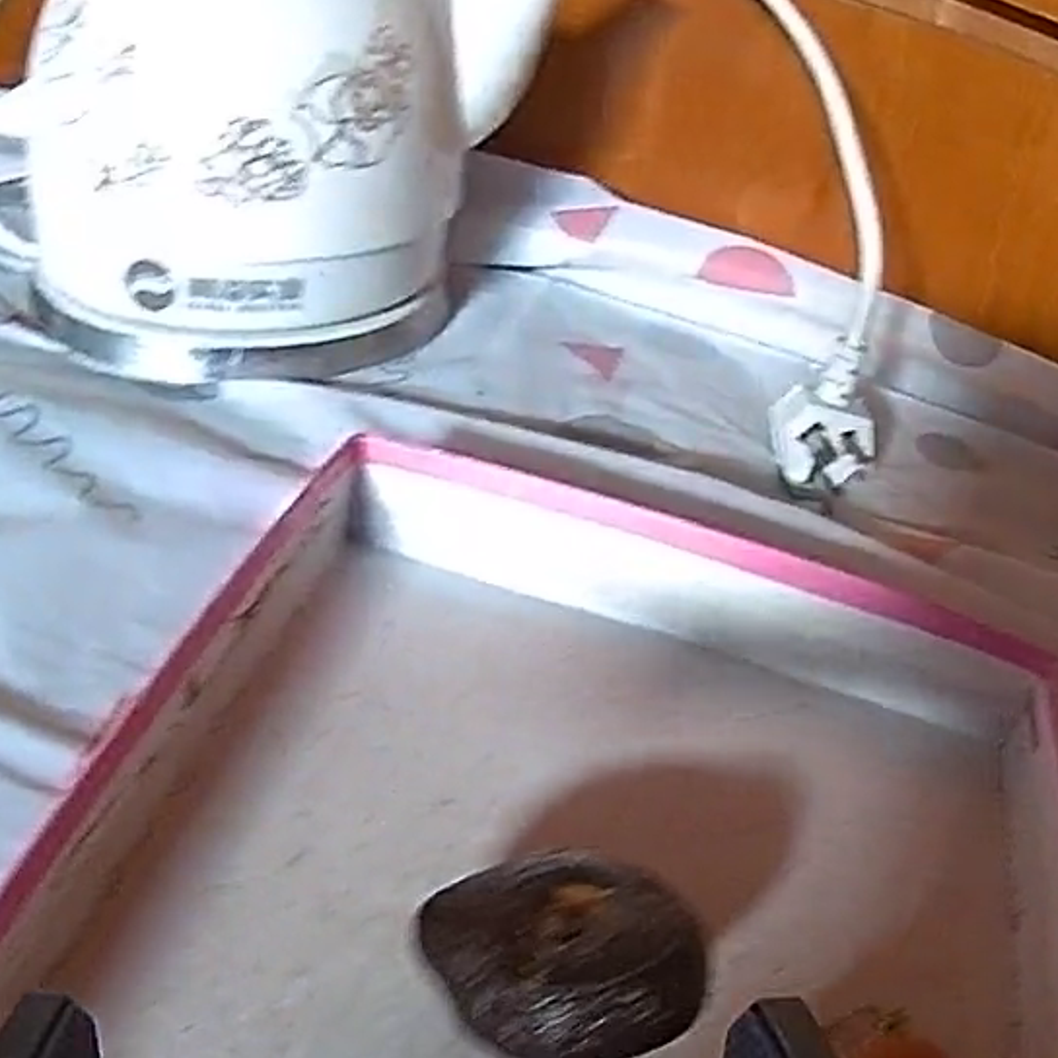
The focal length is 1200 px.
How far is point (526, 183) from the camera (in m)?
0.449
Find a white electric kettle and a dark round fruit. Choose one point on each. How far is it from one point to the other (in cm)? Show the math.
White electric kettle: pixel (247, 105), depth ≈ 31.4 cm
Dark round fruit: pixel (572, 957), depth ≈ 18.7 cm
Gap across the image ≈ 22.4 cm
Depth gap = 31.4 - 18.7 = 12.7 cm
Straight-line distance = √(gap across the image² + depth gap²) = √(22.4² + 12.7²) = 25.7 cm
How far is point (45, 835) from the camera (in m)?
0.190
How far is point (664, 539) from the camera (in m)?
0.284
